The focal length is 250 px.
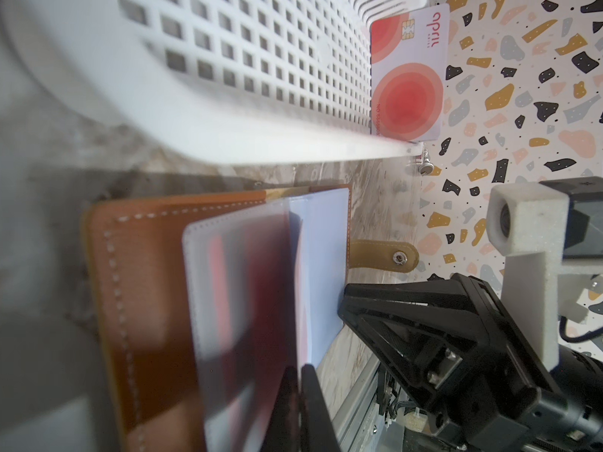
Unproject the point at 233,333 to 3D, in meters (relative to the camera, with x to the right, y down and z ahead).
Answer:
(-0.022, 0.033, 0.083)

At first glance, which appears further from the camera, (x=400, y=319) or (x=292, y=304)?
(x=400, y=319)

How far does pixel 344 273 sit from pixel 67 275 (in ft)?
0.485

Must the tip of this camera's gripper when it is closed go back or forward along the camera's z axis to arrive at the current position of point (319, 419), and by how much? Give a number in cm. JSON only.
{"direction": "back", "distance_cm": 2.6}

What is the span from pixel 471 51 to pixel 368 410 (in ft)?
2.537

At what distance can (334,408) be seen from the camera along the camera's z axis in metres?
0.206

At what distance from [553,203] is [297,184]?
0.117 m

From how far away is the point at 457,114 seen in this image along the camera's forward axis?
0.660m

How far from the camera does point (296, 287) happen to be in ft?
0.389

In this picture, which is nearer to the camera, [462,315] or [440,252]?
[462,315]

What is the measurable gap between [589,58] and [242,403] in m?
0.859

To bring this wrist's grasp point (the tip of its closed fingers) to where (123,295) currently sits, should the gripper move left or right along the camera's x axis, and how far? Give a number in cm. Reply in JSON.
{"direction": "left", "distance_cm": 3.7}

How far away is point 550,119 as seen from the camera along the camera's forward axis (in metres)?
0.579

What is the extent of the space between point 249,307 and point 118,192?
0.051 meters

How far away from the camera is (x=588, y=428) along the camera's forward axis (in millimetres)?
134

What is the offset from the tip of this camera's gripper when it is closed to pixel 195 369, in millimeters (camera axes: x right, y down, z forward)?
(-29, -17, -22)

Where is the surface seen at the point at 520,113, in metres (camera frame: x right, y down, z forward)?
(0.505, -0.242, 0.602)

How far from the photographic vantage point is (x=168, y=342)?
0.207ft

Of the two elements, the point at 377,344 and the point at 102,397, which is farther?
the point at 377,344

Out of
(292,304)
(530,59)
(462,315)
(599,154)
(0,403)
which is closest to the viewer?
(0,403)

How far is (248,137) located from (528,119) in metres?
0.793

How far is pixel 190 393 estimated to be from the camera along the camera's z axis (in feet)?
0.227

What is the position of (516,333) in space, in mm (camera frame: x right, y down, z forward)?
(127, 60, 149)

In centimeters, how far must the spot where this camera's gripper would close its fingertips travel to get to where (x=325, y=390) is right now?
11.0

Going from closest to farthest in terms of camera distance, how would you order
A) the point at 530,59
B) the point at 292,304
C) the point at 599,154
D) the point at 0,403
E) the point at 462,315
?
the point at 0,403 < the point at 292,304 < the point at 462,315 < the point at 599,154 < the point at 530,59

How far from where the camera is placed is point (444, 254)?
26.65 inches

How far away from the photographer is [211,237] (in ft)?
0.239
